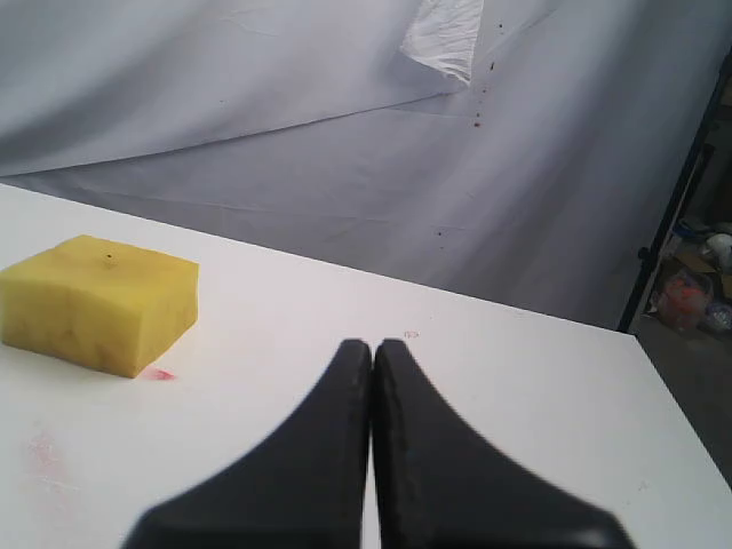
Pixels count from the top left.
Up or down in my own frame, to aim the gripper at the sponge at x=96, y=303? down
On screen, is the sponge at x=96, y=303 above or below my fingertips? above
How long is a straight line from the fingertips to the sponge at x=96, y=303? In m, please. roughly 0.321 meters
